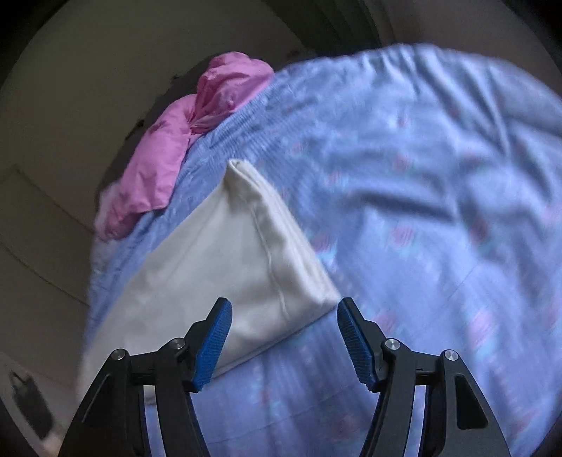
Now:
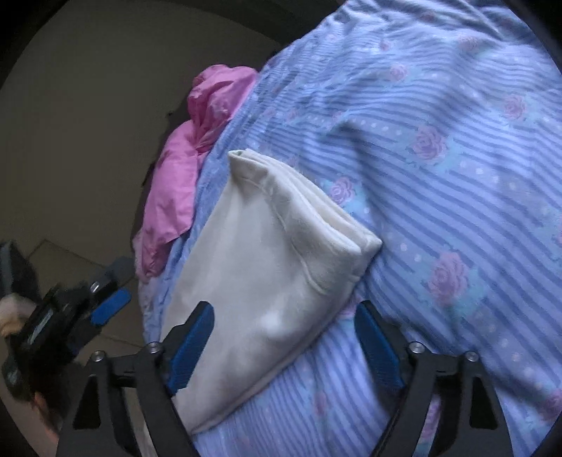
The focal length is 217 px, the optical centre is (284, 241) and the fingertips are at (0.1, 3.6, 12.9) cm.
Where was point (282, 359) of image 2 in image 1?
[240, 357]
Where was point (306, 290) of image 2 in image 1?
[278, 314]
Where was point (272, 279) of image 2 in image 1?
[246, 295]
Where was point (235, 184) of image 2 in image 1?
[226, 191]
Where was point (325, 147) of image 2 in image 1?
[316, 199]
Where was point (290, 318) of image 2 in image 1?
[258, 329]
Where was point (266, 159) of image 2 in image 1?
[262, 181]
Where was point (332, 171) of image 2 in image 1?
[316, 225]
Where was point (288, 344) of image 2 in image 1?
[251, 347]
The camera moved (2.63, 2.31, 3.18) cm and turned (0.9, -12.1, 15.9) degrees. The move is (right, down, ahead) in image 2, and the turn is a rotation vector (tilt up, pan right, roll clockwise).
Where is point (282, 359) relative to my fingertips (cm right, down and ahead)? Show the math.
In image 1: (240, 357)
Lens distortion: large, but it mostly cancels out here
Corrected for the turn = (240, 357) rotated by (-0.9, 12.1, -15.9) degrees = (320, 362)
Shift in x = 320 − 282 = 38 px
Pixels from centre = 320 − 284 = 36 px
Depth = (focal length × move right − pixels from centre × move ahead) ÷ shift = (217 × 2.63 − 36 × 3.18) ÷ 38 = (570.71 − 114.48) ÷ 38 = 456.23 ÷ 38 = 12.0 cm
Right of the camera ≈ -0.2 cm
Down from the camera ≈ 7.3 cm
From the fingertips = (right, down, depth) − fingertips = (-0.2, 7.3, 12.0) − (0.1, 3.6, 12.9) = (-0.3, 3.7, -0.9) cm
Between the fingers? no
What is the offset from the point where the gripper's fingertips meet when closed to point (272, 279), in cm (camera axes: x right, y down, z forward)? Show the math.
In image 1: (246, 295)
Lens distortion: small
Corrected for the turn = (246, 295) rotated by (-0.9, 12.1, -15.9) degrees = (308, 300)
Shift in x = 308 − 272 = 36 px
Pixels from centre = 308 − 284 = 24 px
Depth = (focal length × move right − pixels from centre × move ahead) ÷ shift = (217 × 2.63 − 24 × 3.18) ÷ 36 = (570.71 − 76.32) ÷ 36 = 494.39 ÷ 36 = 13.7 cm
Right of the camera = (x − centre x) × depth ÷ focal length = (272 − 284) × 13.7 ÷ 217 = -0.8 cm
Down from the camera = (y − centre y) × depth ÷ focal length = (279 − 241) × 13.7 ÷ 217 = 2.4 cm
From the fingertips = (right, down, depth) − fingertips = (-0.8, 2.4, 13.7) − (0.1, 3.6, 12.9) = (-0.9, -1.2, 0.8) cm
Between the fingers? maybe
